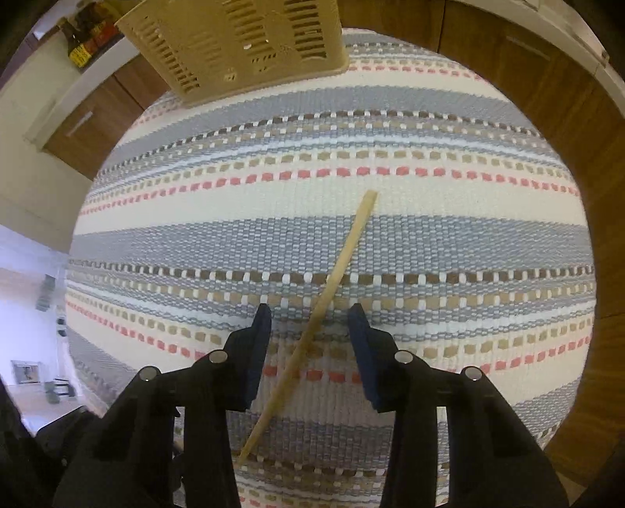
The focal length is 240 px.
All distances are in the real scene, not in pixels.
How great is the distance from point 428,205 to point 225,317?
5.70 inches

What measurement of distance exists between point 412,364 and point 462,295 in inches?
2.76

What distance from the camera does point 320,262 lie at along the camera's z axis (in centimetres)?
14.0

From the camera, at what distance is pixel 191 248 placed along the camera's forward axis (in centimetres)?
16.0

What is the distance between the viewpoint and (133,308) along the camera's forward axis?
0.159m

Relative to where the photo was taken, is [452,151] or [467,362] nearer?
[467,362]

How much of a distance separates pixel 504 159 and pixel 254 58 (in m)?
0.224

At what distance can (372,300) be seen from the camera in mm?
128

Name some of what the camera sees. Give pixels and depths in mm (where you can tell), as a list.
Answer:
- striped cloth (391,242): 134 mm
- basket (234,43)
- chopstick (312,329): 131 mm

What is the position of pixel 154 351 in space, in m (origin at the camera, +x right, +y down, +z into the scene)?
(-0.122, 0.075, 0.146)

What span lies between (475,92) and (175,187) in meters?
0.289

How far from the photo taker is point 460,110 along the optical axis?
14.6cm

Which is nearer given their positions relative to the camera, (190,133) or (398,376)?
(398,376)

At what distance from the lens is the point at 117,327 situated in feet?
0.522

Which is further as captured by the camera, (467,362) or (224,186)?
(224,186)

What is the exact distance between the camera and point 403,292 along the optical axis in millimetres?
126

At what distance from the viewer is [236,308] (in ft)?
0.467

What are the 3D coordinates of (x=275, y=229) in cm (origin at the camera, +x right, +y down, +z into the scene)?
(-2.2, -1.5, 15.0)
